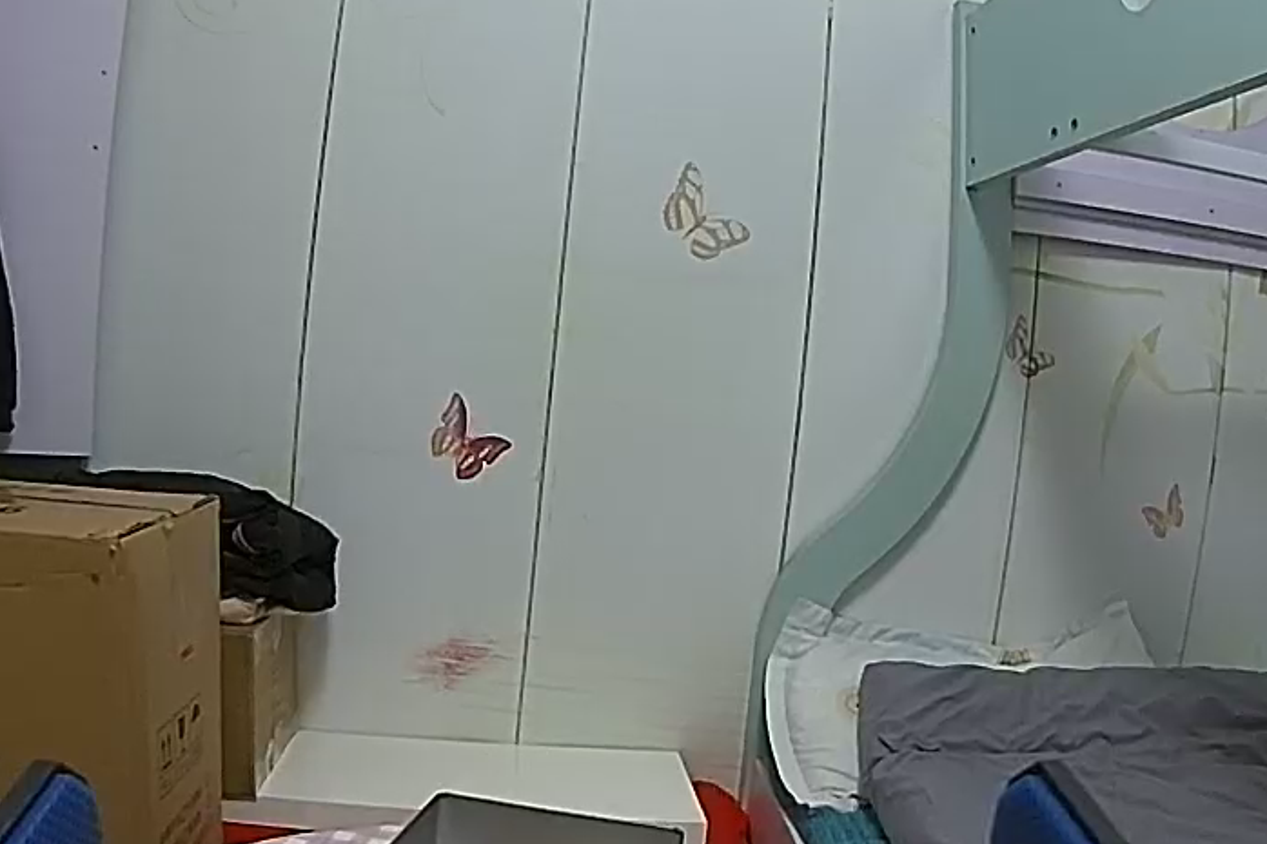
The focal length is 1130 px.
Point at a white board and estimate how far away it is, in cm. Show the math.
Position in the image: (672, 425)
Edge pixels: (560, 316), (802, 339)
Span in the image = √((802 - 560)² + (339 - 316)²) = 243 px
True span ≈ 38.7 cm
Distance from the camera = focal length · true span / span in the image = 1130 · 38.7 / 243 = 180.0 cm
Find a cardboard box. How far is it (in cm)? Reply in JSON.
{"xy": [258, 656], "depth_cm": 147.9}
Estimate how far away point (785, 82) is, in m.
1.724
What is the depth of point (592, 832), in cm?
60.4
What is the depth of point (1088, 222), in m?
1.707
